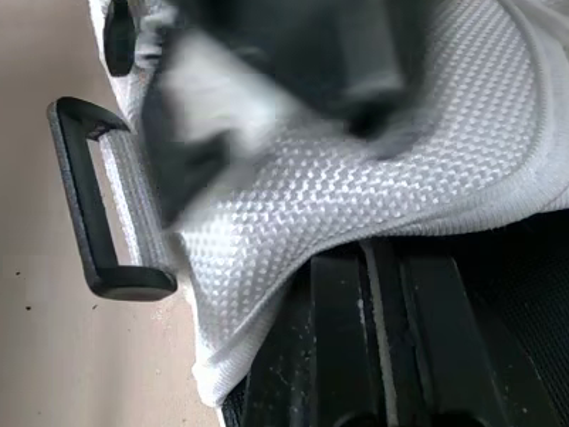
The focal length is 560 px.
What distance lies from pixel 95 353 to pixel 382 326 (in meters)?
0.09

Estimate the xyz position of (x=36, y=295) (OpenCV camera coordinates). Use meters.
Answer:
(-0.062, 0.021, 0.145)

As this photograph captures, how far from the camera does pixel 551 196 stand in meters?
0.08

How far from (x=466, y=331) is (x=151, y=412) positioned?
3.12 inches

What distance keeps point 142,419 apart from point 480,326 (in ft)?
0.26

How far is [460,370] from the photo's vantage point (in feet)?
0.20

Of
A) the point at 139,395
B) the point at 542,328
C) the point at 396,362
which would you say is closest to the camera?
the point at 396,362

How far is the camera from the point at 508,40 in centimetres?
8.6

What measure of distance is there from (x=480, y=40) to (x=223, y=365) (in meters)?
0.07

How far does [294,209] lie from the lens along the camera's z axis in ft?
0.25

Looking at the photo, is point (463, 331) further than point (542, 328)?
No

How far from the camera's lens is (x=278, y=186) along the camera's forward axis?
78 mm

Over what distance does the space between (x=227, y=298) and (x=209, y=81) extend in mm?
31

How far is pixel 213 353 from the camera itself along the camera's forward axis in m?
0.09

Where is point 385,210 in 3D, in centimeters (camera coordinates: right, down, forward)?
(1.4, 0.0, 7.5)

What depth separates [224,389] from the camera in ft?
0.29

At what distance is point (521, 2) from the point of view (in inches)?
3.62

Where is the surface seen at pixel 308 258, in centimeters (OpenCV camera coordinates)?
(0.3, 0.6, 7.5)

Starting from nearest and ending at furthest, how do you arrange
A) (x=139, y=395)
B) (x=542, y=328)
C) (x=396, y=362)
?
(x=396, y=362)
(x=542, y=328)
(x=139, y=395)

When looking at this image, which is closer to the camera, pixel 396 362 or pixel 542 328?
pixel 396 362

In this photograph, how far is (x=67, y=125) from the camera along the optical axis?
0.11m

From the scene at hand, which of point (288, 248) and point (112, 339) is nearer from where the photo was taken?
point (288, 248)

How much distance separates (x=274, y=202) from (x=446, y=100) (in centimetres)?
3.0
